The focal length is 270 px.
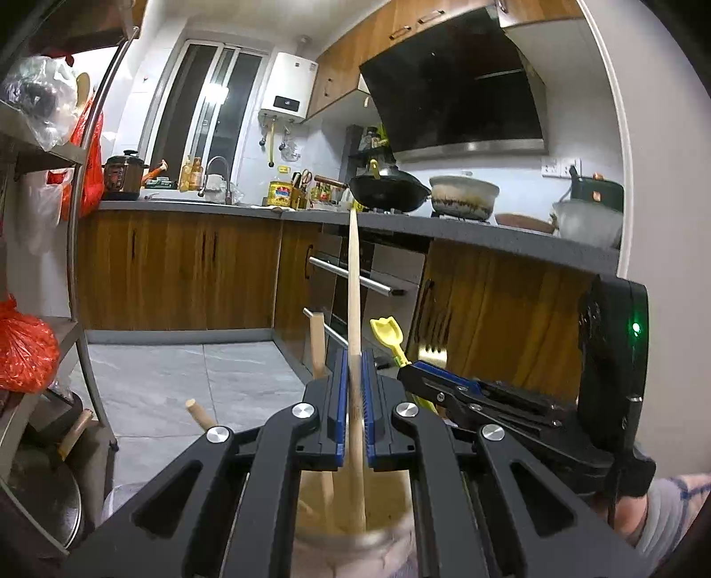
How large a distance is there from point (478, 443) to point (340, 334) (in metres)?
0.854

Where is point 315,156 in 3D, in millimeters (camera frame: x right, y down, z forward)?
(-261, -964, 1768)

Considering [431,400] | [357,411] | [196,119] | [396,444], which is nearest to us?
[396,444]

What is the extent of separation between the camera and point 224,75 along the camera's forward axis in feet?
4.856

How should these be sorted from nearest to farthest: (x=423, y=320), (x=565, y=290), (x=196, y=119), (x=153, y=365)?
(x=565, y=290) < (x=423, y=320) < (x=153, y=365) < (x=196, y=119)

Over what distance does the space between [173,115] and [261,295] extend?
5.170ft

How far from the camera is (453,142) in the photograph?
3.504 ft

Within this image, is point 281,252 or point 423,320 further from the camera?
point 281,252

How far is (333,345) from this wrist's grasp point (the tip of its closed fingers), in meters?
0.855

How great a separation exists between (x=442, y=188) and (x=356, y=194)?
43.8cm

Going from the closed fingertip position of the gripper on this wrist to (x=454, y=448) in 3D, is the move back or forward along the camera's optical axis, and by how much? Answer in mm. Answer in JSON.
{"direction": "back", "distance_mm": 64}

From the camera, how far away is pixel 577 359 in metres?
0.323

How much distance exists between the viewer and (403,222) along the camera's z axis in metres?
0.645

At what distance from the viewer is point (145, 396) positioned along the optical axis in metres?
0.844

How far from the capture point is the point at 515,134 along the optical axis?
79.5 cm

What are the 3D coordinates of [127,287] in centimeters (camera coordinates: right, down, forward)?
(-116.8, -2.3, 106.8)

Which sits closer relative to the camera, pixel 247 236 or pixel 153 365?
pixel 153 365

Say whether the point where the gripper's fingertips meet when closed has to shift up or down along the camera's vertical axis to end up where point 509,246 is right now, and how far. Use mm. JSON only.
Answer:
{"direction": "up", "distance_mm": 115}

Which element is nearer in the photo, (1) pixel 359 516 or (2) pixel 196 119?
(1) pixel 359 516

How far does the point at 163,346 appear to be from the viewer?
1250mm

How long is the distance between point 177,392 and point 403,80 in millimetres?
1758

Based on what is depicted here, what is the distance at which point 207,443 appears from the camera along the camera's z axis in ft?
0.201

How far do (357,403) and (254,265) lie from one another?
1.452m

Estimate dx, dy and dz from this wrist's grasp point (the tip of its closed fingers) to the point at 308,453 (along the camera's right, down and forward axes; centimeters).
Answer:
(-1.2, 1.0, -6.4)

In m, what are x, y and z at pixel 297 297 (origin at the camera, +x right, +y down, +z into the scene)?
(-0.259, 0.025, 1.274)

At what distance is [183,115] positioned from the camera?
4.723ft

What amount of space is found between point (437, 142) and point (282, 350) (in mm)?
1369
